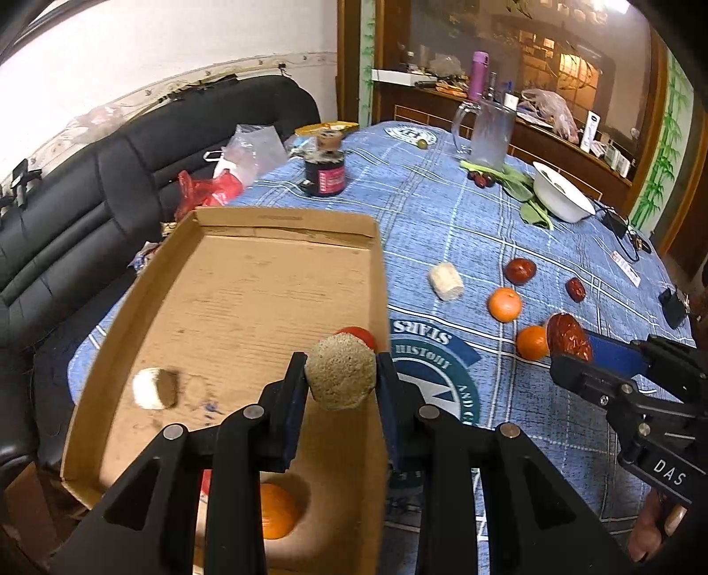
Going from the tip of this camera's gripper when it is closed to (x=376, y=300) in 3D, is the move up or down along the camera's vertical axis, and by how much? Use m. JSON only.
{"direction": "up", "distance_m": 0.026}

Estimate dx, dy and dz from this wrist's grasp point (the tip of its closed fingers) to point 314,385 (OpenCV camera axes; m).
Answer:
(-0.010, 0.003, -0.027)

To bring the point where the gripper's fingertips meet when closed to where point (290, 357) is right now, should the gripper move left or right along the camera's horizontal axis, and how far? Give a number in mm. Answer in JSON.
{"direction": "left", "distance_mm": 37}

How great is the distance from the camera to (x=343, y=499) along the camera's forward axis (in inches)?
5.06

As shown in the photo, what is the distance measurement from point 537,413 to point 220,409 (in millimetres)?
244

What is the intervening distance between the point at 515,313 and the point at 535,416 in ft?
0.32

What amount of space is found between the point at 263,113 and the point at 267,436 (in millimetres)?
1271

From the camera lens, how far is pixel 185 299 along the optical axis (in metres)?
0.22

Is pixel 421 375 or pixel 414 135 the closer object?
pixel 421 375

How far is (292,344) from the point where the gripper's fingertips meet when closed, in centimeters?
8.0

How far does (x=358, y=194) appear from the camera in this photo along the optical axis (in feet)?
1.21

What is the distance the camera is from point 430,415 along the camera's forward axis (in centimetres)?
7.5

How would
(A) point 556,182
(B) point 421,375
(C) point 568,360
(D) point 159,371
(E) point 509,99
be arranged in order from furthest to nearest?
(E) point 509,99, (A) point 556,182, (B) point 421,375, (D) point 159,371, (C) point 568,360

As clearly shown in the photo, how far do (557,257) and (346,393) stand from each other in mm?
346

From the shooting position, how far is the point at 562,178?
379mm

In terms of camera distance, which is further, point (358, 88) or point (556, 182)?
point (358, 88)

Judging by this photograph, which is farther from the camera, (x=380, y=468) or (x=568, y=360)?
(x=380, y=468)

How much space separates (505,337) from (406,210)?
0.673 ft

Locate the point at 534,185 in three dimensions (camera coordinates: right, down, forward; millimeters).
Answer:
(357, -191, 383)

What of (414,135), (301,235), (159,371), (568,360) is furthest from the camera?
(414,135)

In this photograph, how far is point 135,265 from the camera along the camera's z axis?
28.39 inches

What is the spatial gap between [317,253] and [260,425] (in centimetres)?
21.7

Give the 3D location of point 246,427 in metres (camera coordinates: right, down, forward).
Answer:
(-0.028, 0.040, 0.069)

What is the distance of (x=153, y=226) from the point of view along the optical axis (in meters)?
0.79

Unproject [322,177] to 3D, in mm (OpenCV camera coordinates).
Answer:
(-24, -149, 340)

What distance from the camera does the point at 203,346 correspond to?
0.19m

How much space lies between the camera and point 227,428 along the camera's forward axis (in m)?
0.07
